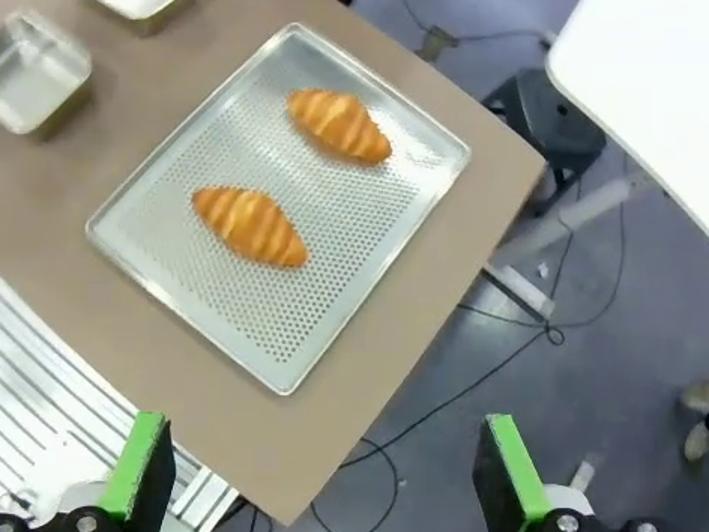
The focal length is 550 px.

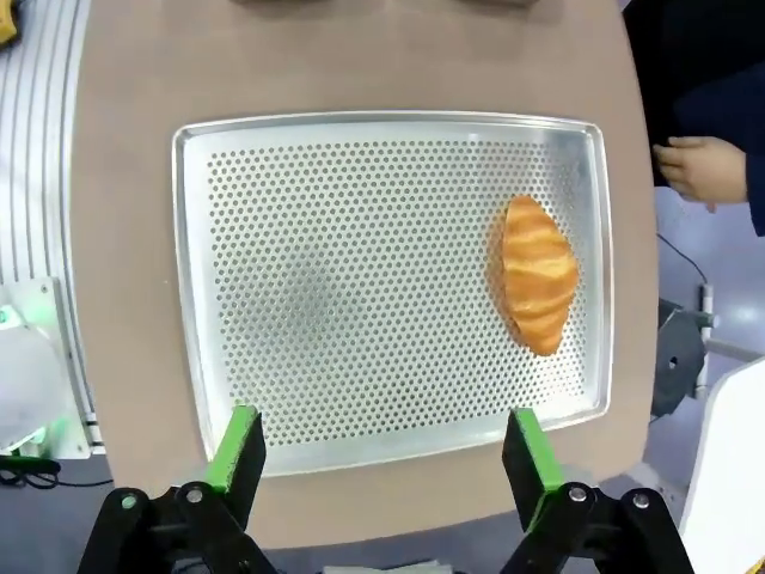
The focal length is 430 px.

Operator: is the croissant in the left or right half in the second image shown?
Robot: right
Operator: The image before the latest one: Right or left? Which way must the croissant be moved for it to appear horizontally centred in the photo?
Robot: right
